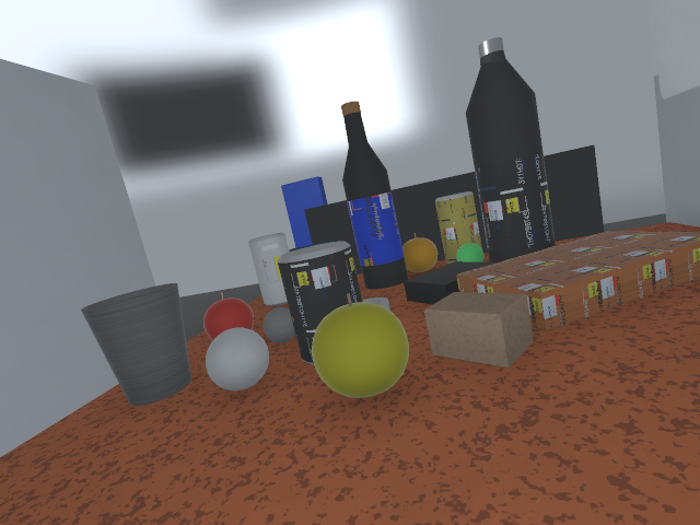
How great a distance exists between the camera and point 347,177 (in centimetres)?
60.1

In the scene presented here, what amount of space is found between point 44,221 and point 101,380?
0.32m

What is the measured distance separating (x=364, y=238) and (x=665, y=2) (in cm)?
56.3

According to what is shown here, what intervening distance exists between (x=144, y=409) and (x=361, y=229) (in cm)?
38.3

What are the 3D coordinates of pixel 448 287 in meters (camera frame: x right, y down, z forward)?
(0.119, 0.030, 0.449)

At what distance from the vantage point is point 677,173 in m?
0.59

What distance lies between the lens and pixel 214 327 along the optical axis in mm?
467

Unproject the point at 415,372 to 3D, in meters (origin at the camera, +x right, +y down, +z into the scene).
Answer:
(0.054, 0.090, 0.308)

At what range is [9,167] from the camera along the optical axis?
652 millimetres

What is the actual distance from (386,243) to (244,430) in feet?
1.27

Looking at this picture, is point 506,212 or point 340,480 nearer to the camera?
point 340,480

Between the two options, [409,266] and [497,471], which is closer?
[497,471]

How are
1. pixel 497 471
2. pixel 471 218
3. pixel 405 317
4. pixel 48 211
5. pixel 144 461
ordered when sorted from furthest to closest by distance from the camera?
pixel 48 211 → pixel 471 218 → pixel 405 317 → pixel 144 461 → pixel 497 471

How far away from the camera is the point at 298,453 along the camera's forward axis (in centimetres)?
23.7

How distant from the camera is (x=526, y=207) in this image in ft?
1.58

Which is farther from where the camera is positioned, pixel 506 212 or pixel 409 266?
pixel 409 266

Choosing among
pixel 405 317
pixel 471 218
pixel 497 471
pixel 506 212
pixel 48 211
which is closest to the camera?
pixel 497 471

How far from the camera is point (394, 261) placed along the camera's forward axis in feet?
2.00

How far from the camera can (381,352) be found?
0.846ft

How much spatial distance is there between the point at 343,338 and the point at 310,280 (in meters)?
0.10

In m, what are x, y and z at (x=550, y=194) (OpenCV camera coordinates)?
(0.523, -0.178, 0.977)

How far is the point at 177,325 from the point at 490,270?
1.133 feet

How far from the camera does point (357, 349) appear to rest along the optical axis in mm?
256
